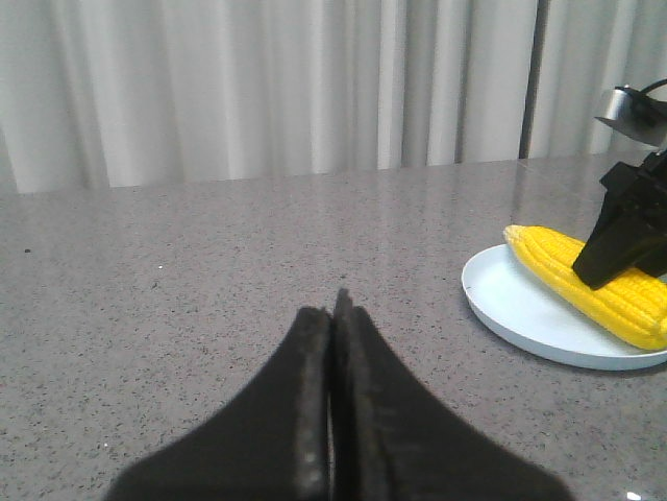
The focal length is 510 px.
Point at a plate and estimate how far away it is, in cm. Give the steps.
Location: (515, 305)
Opposite edges: (464, 265), (624, 370)
Size in pixels = sqrt((624 - 464)**2 + (370 - 265)**2) = 191 px
True size ~ 15.3 cm
Depth = focal length * true size / size in pixels = 510 * 15.3 / 191 = 40.9 cm
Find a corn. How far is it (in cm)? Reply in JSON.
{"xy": [628, 307], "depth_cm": 38.0}
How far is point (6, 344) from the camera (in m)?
0.412
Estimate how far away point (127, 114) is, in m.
0.738
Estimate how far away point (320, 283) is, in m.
0.491
